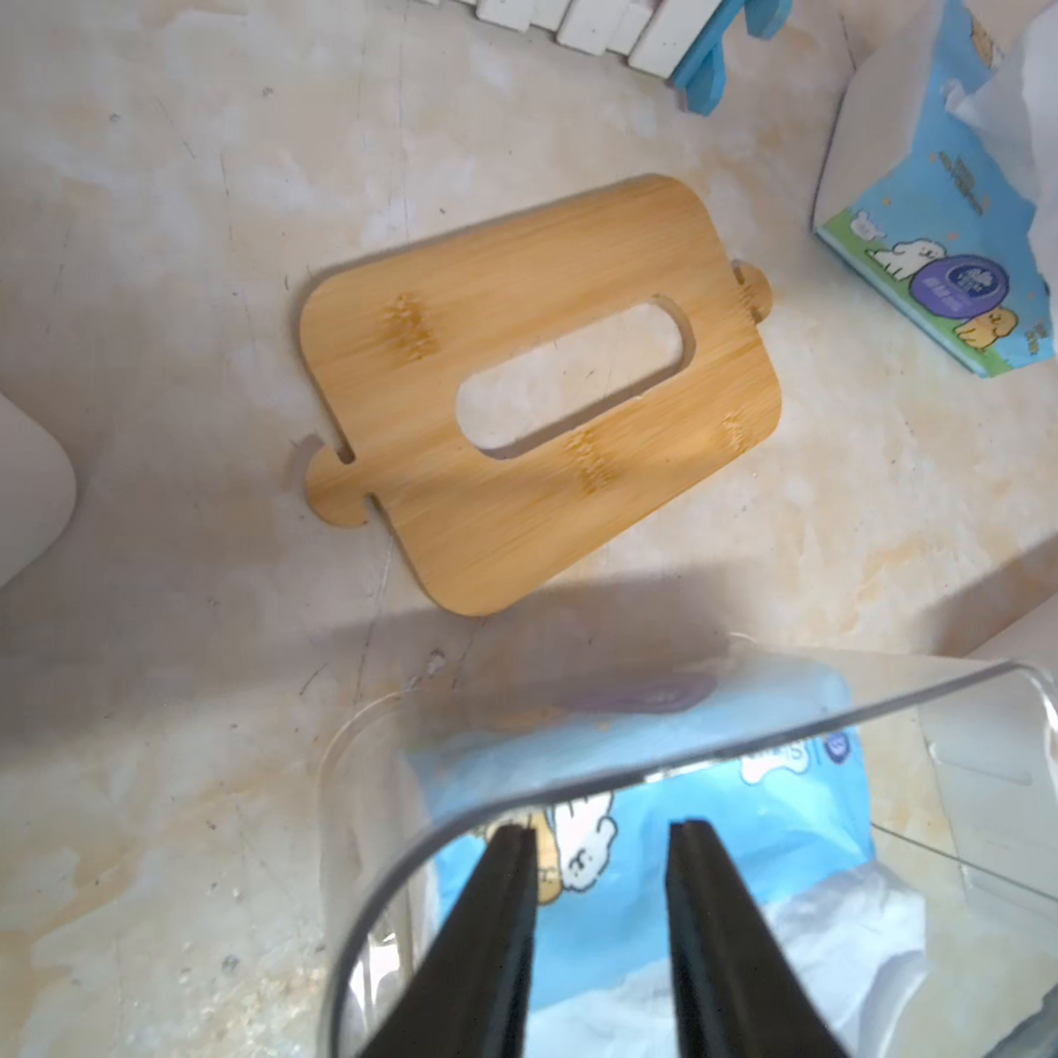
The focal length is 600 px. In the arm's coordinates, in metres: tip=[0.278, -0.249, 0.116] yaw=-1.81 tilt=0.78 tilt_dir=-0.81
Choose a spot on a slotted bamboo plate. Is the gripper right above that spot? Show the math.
Slotted bamboo plate: at (432, 314)
Going straight down, the gripper lands at: (442, 746)
Error right in the image ≈ -0.011 m
Error up in the image ≈ 0.128 m
Image right, in the arm's axes = (cos(yaw), sin(yaw)) = (cos(-1.81), sin(-1.81)) = (-0.237, -0.972)
Image up, in the arm's axes = (-sin(yaw), cos(yaw)) = (0.972, -0.237)
Move = error right × image right + error up × image up = -0.011 × (-0.237, -0.972) + 0.128 × (0.972, -0.237) = (0.127, -0.020) m
New position = tip + move = (0.278, -0.249) + (0.127, -0.020) = (0.405, -0.269) m
Length of the move = √(0.127² + (-0.020)²) = 0.129 m
Lined up (within 0.02 m)? 0.129 ≥ 0.02, so no
